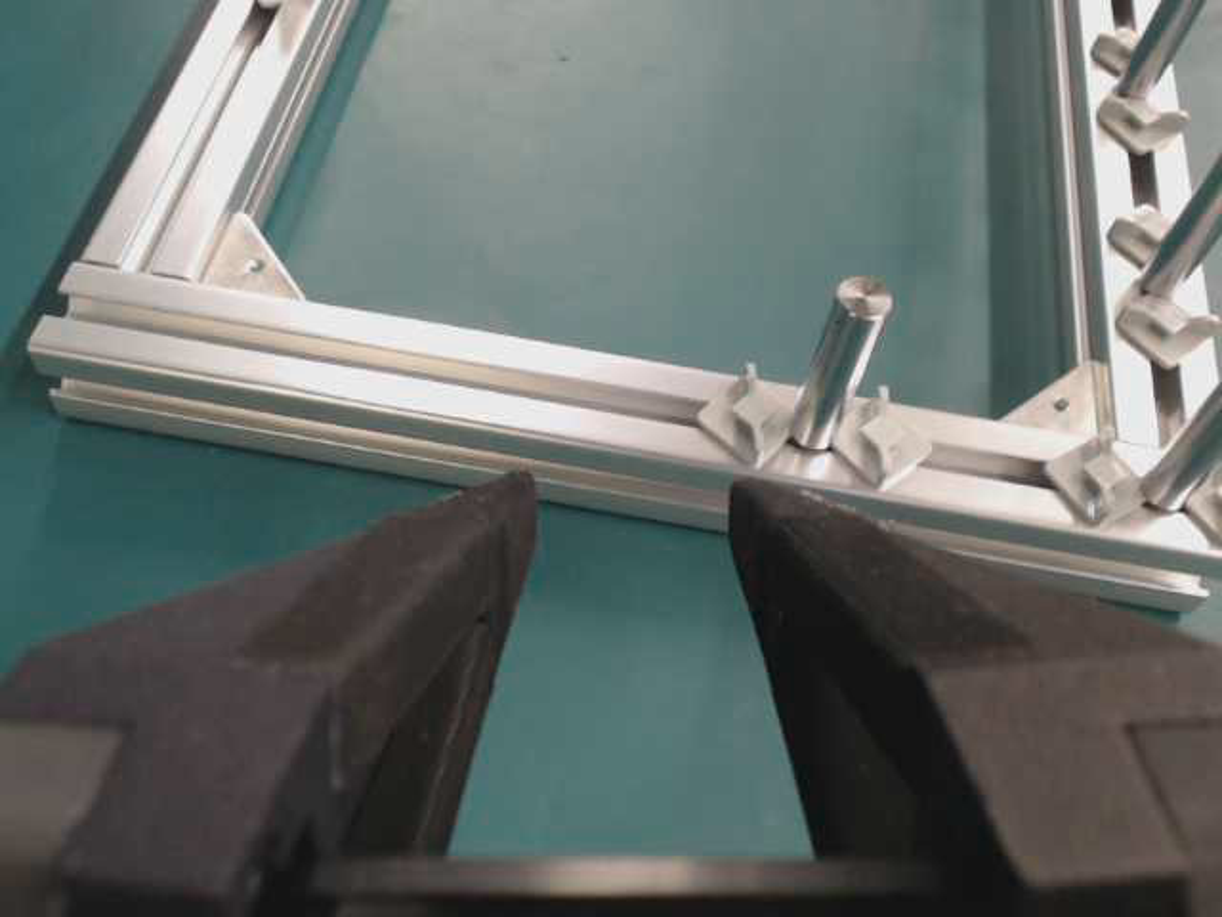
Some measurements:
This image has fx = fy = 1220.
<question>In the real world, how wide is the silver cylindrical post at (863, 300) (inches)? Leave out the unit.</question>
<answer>0.5</answer>
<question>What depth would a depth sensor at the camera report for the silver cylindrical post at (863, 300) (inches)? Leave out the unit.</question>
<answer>10.4</answer>
